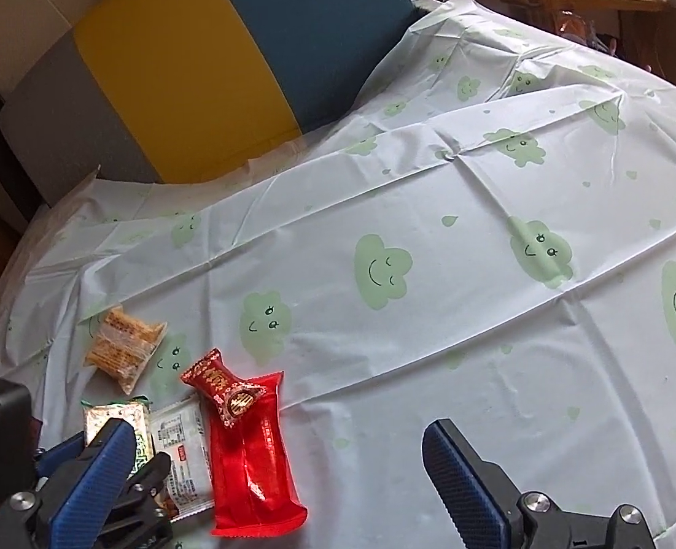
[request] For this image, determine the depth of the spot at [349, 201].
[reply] Close to 0.339m.
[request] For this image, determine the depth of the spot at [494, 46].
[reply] Close to 0.492m.
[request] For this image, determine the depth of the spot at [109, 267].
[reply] Close to 0.421m.
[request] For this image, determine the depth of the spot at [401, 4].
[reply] Close to 0.685m.
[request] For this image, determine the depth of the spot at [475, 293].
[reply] Close to 0.246m.
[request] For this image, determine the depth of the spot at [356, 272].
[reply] Close to 0.289m.
